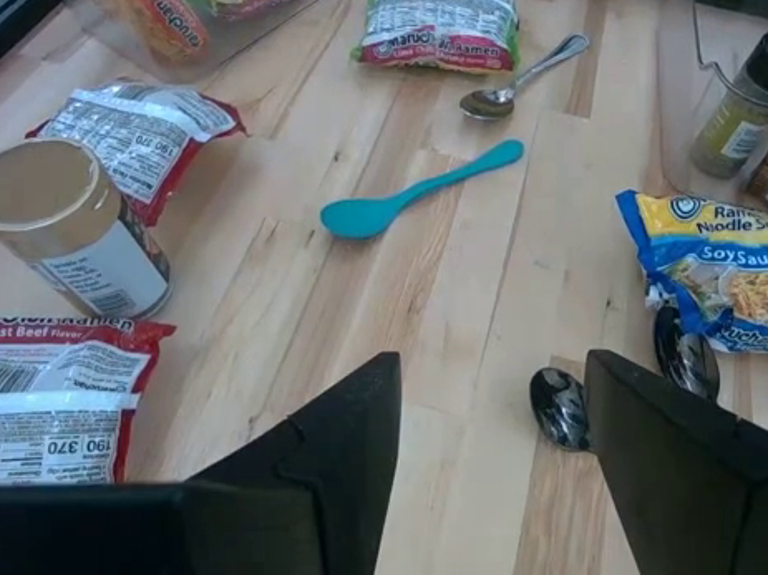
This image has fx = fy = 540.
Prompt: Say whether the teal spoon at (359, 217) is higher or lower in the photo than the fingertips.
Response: Higher

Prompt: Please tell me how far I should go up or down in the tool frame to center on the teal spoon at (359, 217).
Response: Down: 3.2 cm

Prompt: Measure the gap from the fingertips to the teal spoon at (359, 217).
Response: Approx. 29.3 cm

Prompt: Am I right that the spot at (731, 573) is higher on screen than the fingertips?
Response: No

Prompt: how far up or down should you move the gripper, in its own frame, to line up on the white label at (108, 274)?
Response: Down: 3.9 cm

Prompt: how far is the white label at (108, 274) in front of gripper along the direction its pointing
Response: Approx. 17.6 cm

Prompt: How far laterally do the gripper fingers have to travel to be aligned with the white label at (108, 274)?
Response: Left: 19.7 cm

